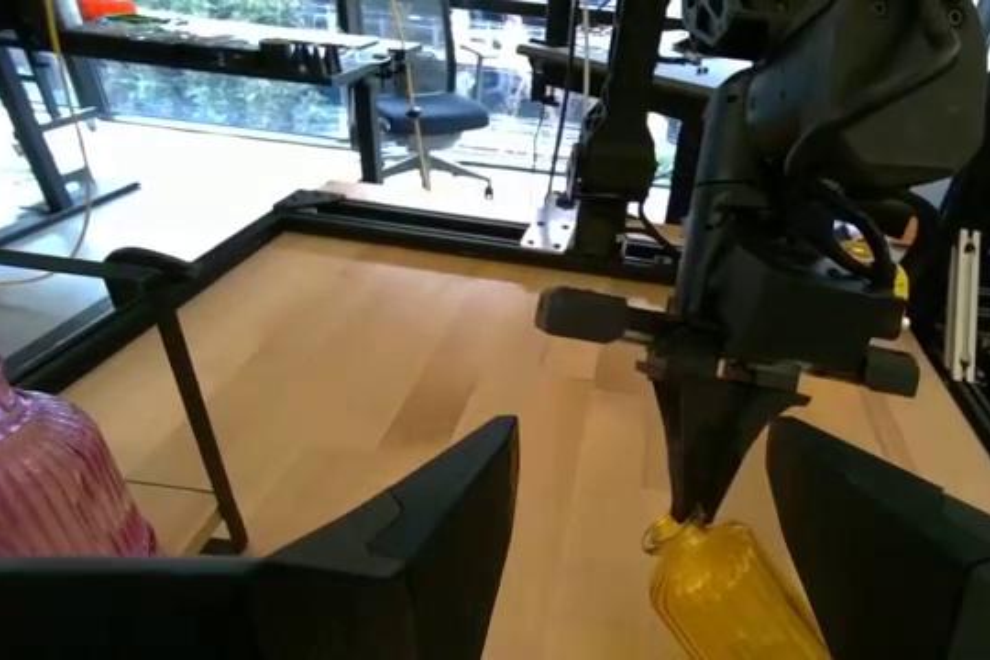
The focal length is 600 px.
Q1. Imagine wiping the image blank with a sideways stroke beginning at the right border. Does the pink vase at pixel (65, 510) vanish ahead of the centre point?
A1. no

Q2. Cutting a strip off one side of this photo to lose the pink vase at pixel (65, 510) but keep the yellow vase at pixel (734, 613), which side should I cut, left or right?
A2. left

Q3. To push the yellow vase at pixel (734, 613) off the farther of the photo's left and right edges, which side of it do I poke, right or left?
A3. right

